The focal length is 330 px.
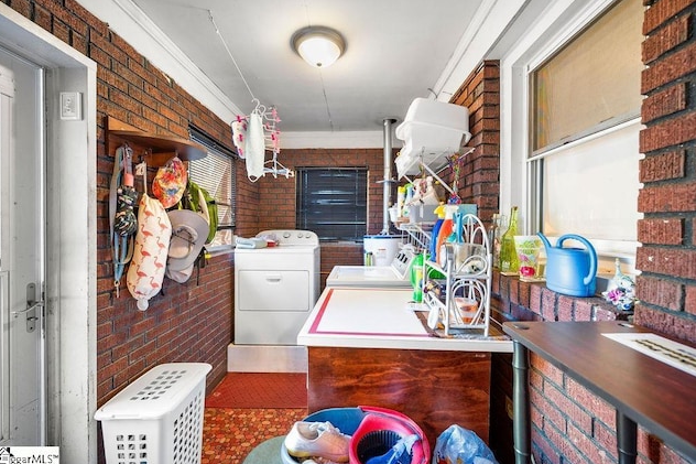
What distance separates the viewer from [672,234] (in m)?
0.78

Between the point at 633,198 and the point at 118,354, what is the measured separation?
2.28 meters

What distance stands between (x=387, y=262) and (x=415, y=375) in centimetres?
194

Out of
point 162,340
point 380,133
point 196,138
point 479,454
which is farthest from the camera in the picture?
point 380,133

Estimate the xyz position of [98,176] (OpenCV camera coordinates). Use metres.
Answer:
(-1.14, -0.25, 1.51)

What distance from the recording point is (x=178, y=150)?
1921 millimetres

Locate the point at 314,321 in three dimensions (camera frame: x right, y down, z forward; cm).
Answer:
(-16, 41, 153)

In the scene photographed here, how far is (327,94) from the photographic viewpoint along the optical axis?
2.75 m

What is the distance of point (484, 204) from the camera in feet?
5.96

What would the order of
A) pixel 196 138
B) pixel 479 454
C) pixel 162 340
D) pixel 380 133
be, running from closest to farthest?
1. pixel 479 454
2. pixel 162 340
3. pixel 196 138
4. pixel 380 133

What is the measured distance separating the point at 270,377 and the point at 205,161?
197 centimetres

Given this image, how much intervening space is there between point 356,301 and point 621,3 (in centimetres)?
173

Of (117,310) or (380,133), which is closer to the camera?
(117,310)

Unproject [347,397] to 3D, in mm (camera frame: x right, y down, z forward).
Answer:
(-2, 662, 1317)

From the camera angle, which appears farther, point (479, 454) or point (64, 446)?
point (64, 446)

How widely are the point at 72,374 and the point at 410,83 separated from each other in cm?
268

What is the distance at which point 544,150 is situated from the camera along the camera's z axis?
158 cm

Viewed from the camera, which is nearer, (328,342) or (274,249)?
(328,342)

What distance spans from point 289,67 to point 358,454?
229 cm

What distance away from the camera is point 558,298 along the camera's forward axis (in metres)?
1.13

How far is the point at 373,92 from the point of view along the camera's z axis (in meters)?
2.71

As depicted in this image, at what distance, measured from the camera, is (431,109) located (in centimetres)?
186

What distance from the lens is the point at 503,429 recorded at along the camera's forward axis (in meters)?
1.52
